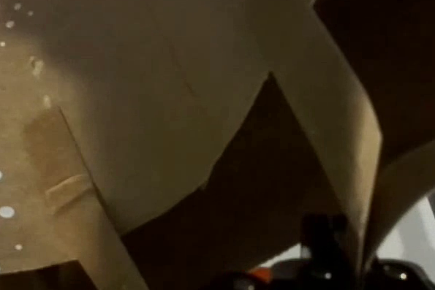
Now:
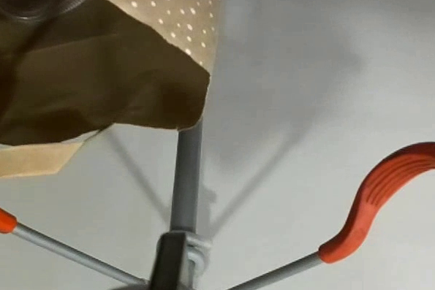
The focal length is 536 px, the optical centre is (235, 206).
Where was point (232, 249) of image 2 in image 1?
out of view
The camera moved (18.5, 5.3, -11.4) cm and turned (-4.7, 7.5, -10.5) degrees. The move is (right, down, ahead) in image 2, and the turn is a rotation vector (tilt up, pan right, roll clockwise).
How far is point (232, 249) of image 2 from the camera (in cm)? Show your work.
Match in image 1: out of view, so can't triangulate
Depth by eye ≈ 72.1 cm
